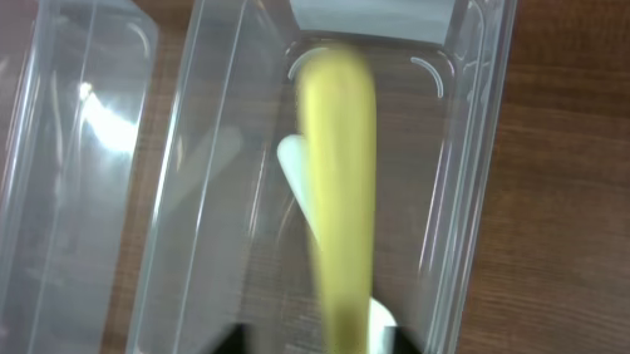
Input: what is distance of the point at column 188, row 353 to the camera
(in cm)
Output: The camera is 27.3 cm from the point at column 188, row 353.
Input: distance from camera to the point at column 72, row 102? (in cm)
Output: That's 31.1 cm.
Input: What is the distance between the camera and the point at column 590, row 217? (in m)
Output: It's 0.230 m away.
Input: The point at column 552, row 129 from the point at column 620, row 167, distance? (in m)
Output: Around 0.042 m, point to point.
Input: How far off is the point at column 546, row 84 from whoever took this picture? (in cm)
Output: 24.2 cm or so.
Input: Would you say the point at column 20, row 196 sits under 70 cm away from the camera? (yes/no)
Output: Yes
